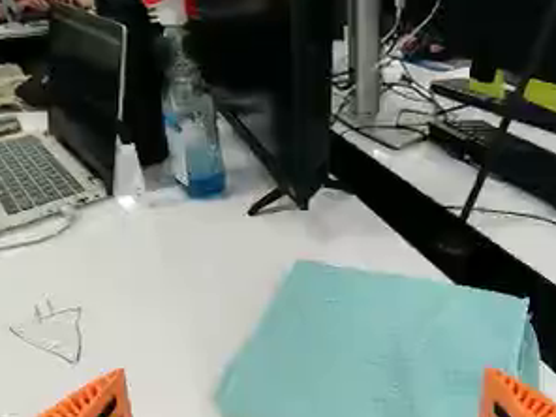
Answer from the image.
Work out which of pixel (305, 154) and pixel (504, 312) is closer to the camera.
Pixel (504, 312).
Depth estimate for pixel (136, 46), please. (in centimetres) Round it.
65 centimetres.
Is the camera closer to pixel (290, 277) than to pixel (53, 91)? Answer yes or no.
Yes.
